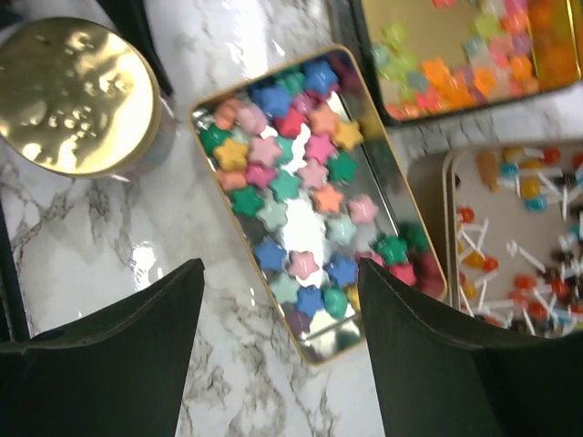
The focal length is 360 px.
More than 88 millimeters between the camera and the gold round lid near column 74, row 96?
yes
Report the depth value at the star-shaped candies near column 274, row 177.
263 millimeters
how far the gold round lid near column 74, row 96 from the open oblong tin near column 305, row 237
176 millimeters
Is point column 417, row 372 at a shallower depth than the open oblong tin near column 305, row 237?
yes
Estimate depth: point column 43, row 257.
252 millimeters
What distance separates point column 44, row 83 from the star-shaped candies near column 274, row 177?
146 millimeters
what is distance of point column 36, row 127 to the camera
183 millimeters
